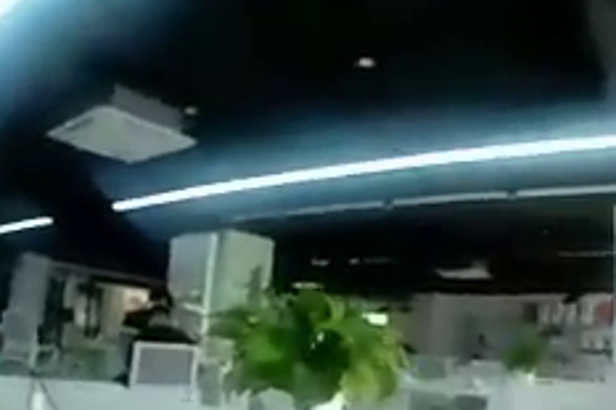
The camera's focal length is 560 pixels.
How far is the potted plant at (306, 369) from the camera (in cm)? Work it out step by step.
True size ~ 24.5 cm
Endpoints: (263, 395), (385, 325)
Size in pixels = sqrt((385 - 263)**2 + (395 - 325)**2) = 141 px
Depth = focal length * true size / size in pixels = 560 * 24.5 / 141 = 97.3 cm
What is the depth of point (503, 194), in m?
4.410
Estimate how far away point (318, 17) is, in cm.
270.0
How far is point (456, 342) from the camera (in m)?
4.863
